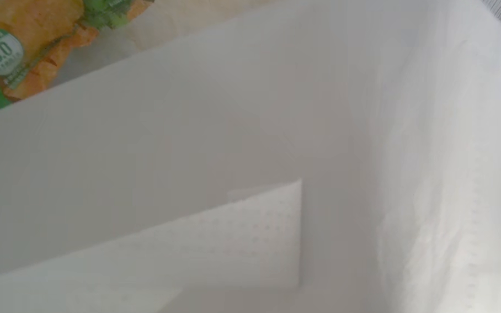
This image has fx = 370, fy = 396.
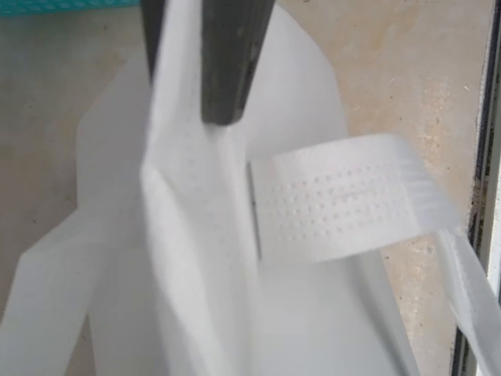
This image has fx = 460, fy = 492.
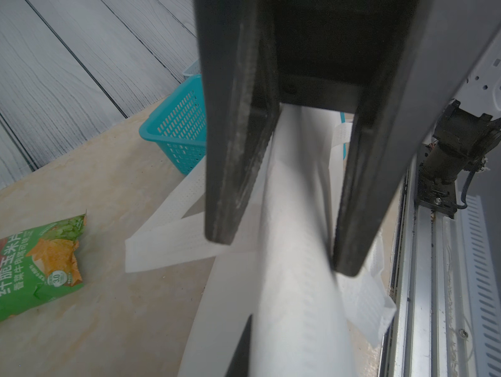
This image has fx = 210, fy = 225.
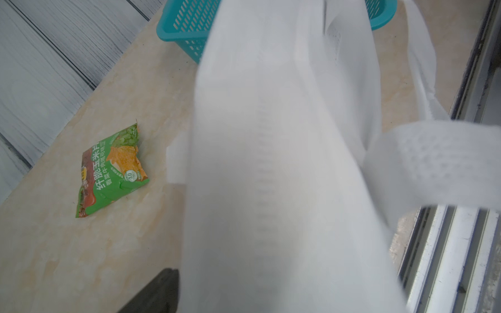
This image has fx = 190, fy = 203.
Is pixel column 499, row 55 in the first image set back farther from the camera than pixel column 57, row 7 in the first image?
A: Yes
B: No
B
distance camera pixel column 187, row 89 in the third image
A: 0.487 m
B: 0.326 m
A
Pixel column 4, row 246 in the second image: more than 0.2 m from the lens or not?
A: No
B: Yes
B
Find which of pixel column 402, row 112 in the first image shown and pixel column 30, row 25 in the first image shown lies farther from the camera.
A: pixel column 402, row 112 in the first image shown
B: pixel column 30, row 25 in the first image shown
B
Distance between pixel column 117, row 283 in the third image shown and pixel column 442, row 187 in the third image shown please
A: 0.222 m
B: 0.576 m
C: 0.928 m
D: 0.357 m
B
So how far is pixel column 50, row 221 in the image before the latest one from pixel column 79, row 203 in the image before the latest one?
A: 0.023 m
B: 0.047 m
B
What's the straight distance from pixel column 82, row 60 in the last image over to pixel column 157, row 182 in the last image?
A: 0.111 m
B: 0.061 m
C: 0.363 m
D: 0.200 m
C
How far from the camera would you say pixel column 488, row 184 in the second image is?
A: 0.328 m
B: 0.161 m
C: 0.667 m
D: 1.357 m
A
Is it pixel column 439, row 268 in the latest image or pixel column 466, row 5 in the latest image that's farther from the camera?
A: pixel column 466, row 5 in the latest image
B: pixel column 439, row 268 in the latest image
A
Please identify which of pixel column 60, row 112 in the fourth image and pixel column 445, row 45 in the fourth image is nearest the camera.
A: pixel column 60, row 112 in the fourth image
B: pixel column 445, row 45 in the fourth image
B
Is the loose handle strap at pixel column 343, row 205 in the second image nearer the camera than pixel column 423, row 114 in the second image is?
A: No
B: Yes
B
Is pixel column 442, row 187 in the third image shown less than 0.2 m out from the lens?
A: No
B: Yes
A
